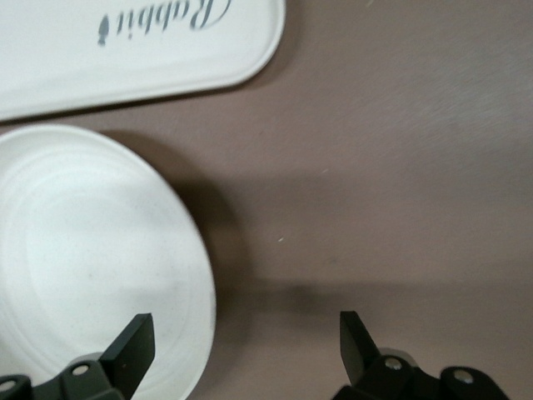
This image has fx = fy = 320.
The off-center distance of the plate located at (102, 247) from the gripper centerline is 10 cm left.
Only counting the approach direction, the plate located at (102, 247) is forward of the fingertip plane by 5 cm.
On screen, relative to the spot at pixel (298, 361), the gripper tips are higher.
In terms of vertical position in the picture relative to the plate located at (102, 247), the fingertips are further down.
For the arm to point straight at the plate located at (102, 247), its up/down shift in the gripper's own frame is 2 cm up.
